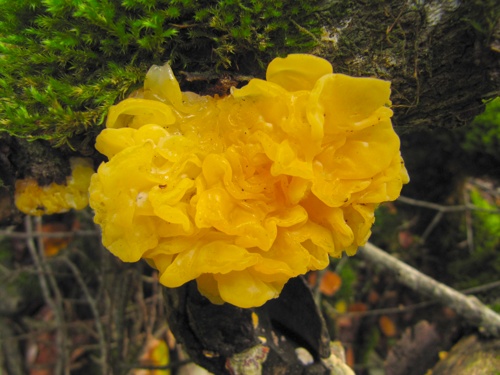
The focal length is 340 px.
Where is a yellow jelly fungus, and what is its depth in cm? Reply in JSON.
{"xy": [247, 177], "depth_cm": 7.1}
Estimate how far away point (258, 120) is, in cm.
7.0
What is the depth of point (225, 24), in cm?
6.9
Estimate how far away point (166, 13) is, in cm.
6.7
